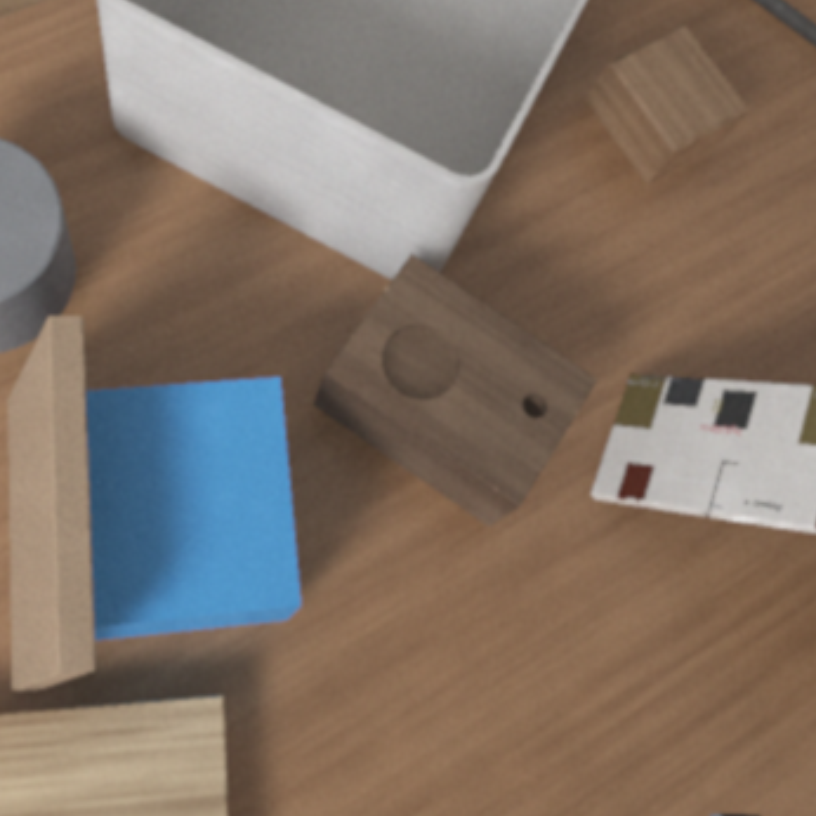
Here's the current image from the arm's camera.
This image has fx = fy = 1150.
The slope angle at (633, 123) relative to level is 90°.
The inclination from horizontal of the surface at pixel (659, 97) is 1°.
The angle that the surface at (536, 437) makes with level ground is 0°.
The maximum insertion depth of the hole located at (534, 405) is 0.7 centimeters.
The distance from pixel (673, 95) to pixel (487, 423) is 13.3 centimeters.
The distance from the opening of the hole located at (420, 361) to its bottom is 0.4 centimeters.
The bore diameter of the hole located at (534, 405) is 0.7 centimeters.
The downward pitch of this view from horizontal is 72°.
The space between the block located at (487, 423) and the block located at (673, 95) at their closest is 8.5 centimeters.
